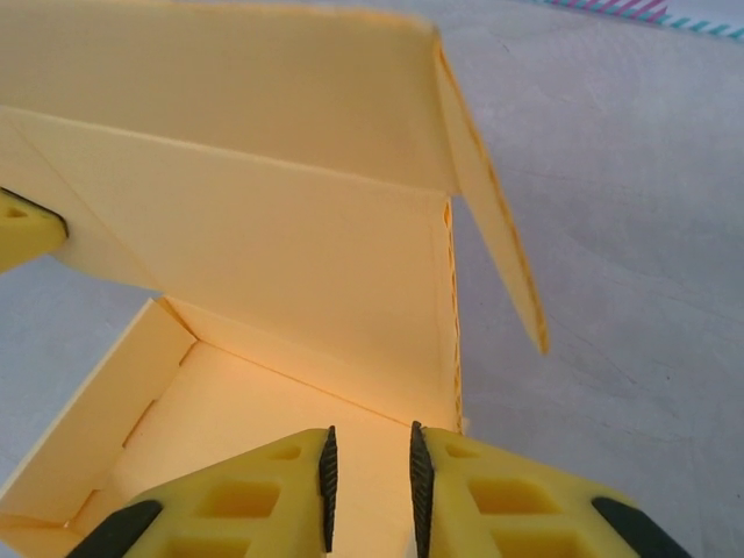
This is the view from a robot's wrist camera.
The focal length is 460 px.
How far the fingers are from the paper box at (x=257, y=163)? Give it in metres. 0.066
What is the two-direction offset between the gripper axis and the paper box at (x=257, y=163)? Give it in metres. 0.026 left and 0.051 up
